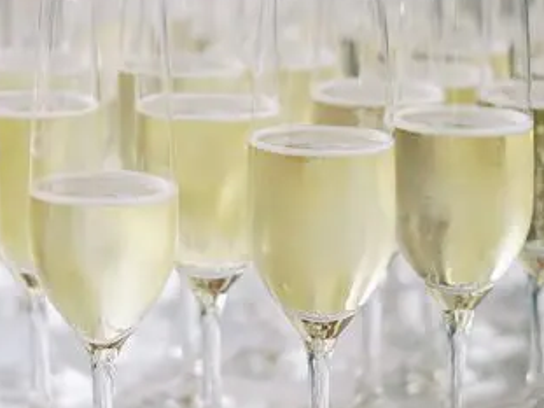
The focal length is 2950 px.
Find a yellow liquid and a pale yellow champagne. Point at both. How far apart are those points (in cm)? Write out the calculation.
Yellow liquid: pixel (322, 218), depth ≈ 107.2 cm
Pale yellow champagne: pixel (462, 195), depth ≈ 109.8 cm
Difference in the image plane ≈ 5.4 cm
Depth difference = 109.8 − 107.2 = 2.6 cm
Distance = √(difference in the image plane² + depth difference²) = √(5.4² + 2.6²) = 6.0 cm
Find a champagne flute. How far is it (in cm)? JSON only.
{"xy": [210, 184], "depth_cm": 113.6}
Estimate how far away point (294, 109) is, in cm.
121.1
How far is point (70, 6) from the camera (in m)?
1.103
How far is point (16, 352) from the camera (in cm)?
128.1
